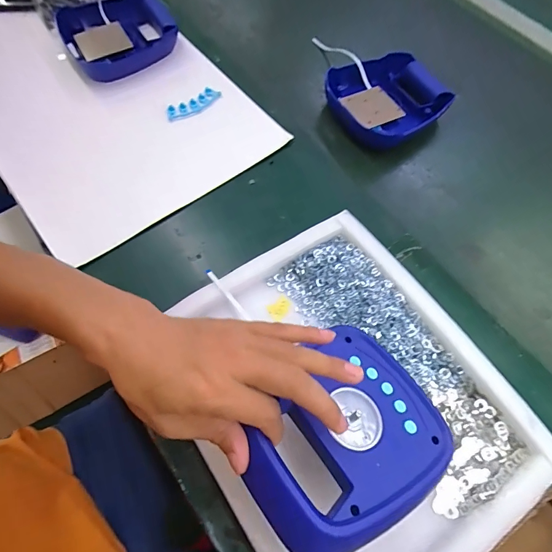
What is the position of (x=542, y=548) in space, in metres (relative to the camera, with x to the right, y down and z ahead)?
(0.261, 0.266, 0.366)

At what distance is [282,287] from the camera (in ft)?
1.497

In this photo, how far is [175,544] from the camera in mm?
518

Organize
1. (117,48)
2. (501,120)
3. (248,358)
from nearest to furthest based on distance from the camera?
(248,358), (117,48), (501,120)

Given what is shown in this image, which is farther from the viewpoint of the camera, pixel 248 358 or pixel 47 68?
pixel 47 68

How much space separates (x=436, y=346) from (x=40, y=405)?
858 mm

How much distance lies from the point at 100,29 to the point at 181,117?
0.689 feet

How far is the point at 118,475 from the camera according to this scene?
1.688ft

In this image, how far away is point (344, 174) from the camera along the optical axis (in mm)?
540

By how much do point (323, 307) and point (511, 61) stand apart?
2.150 ft

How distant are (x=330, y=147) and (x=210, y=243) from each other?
0.922ft

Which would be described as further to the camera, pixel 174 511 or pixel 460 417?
pixel 174 511

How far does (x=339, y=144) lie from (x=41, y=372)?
0.799 m

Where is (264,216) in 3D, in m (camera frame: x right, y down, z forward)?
(-0.016, -0.085, 0.539)

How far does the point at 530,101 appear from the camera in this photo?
27.81 inches

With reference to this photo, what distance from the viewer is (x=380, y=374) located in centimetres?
35.3

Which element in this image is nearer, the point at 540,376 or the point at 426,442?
the point at 426,442

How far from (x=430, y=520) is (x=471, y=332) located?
0.703ft

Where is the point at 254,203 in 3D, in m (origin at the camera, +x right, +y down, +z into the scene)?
(-0.031, -0.105, 0.539)

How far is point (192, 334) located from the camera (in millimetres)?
279

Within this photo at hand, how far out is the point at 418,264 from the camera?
498 mm

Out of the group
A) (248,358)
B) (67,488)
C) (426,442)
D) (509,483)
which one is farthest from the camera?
(67,488)

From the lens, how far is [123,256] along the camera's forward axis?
1.626 feet
